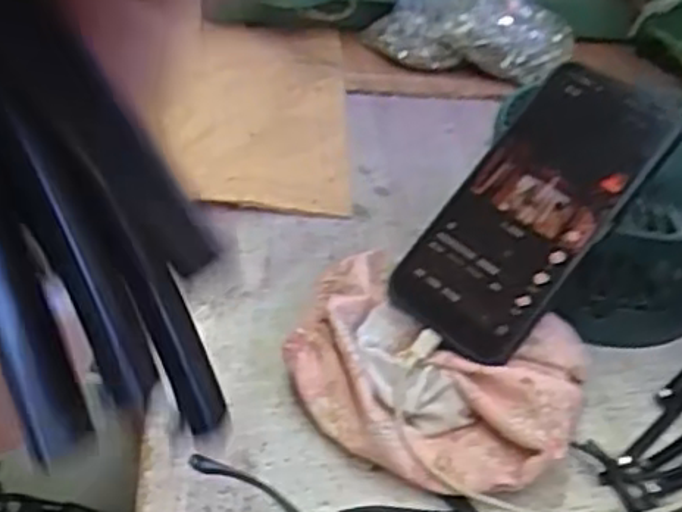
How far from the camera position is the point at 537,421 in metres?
0.42

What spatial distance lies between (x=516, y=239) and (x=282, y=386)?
0.477 ft

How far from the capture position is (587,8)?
77.6cm

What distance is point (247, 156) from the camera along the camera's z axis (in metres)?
0.59

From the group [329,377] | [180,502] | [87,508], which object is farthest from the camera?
[87,508]

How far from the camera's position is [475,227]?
46.9 cm

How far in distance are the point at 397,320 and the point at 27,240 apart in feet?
1.25

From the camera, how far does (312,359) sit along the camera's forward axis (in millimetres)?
447

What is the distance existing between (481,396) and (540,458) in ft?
0.14

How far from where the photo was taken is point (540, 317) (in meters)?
0.45

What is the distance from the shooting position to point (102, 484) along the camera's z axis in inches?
43.49

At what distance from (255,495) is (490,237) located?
179 mm

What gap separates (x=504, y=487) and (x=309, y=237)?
21.7 cm

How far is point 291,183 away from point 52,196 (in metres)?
0.48

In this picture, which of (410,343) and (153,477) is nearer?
(153,477)

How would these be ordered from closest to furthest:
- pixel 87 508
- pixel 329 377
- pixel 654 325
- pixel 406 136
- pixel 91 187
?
pixel 91 187, pixel 329 377, pixel 654 325, pixel 406 136, pixel 87 508

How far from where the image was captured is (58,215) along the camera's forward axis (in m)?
0.10

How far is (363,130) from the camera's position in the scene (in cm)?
65.8

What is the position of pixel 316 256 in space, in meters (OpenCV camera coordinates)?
(-0.015, 0.000, 0.545)

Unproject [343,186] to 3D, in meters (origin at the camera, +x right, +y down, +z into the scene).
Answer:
(0.001, -0.047, 0.592)

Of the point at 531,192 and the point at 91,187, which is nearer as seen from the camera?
the point at 91,187

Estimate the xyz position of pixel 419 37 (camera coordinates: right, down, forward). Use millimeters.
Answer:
(64, -177, 708)

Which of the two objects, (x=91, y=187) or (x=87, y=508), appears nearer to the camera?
(x=91, y=187)
